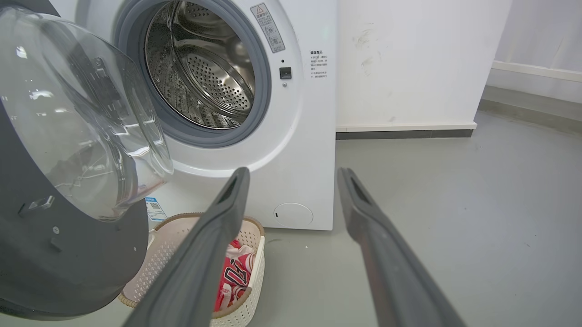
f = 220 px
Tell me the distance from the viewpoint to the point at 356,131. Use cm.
109.6 centimeters
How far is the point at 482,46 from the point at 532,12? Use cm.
54.7 centimeters
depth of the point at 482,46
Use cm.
83.0 centimeters
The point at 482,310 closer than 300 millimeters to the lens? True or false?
false
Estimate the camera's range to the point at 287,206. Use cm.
62.0 centimeters
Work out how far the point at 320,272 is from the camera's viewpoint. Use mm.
590 millimeters
